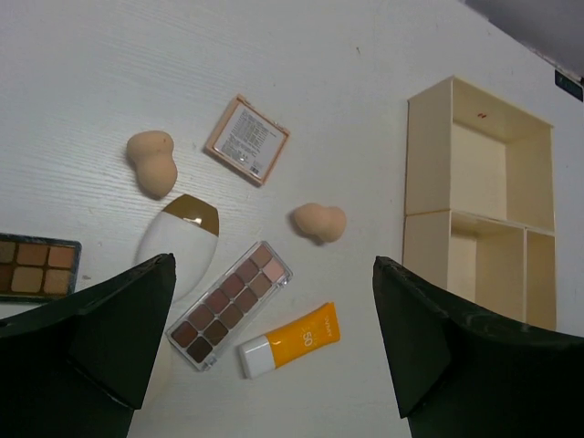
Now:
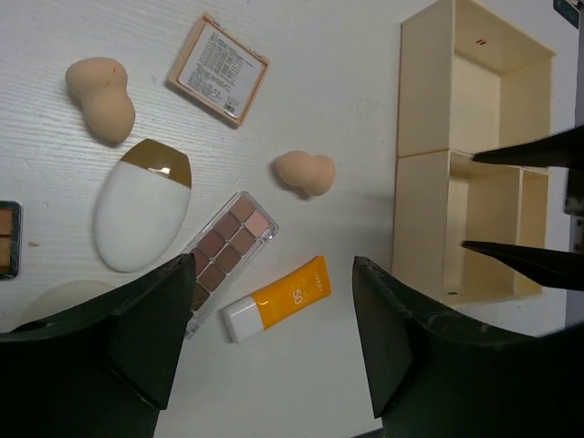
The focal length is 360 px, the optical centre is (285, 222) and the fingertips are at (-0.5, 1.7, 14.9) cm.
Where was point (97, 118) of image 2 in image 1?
[147, 176]
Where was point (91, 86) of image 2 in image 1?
[145, 152]
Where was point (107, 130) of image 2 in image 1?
[154, 186]
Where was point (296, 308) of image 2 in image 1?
[306, 350]
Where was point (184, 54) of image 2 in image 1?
[220, 126]
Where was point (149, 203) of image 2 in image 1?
[182, 248]
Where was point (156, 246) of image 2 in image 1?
[185, 284]
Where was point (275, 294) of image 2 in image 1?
[287, 335]
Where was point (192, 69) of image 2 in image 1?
[225, 139]
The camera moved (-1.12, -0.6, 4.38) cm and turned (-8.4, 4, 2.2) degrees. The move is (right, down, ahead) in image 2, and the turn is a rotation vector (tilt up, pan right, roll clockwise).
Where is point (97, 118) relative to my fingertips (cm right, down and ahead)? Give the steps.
In image 1: (147, 176)
Lens distortion: small, but there's too little parallax to triangulate reliably
Depth by eye ≈ 24.4 cm
Right of the camera ≈ -12.9 cm
Down from the camera ≈ -7.2 cm
From the fingertips = (right, down, depth) - fingertips = (-12.9, -7.2, 24.4) - (-0.5, 1.7, 14.9) = (-12.4, -8.9, 9.5) cm
Would closing now pinch that exact spot? no
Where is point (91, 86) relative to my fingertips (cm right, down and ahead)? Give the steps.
In image 1: (145, 152)
Lens distortion: small, but there's too little parallax to triangulate reliably
Depth by eye ≈ 23.5 cm
Right of the camera ≈ -12.8 cm
Down from the camera ≈ -9.0 cm
From the fingertips = (right, down, depth) - fingertips = (-12.8, -9.0, 23.5) - (-0.5, 1.7, 14.9) = (-12.3, -10.7, 8.6) cm
Would closing now pinch that exact spot? no
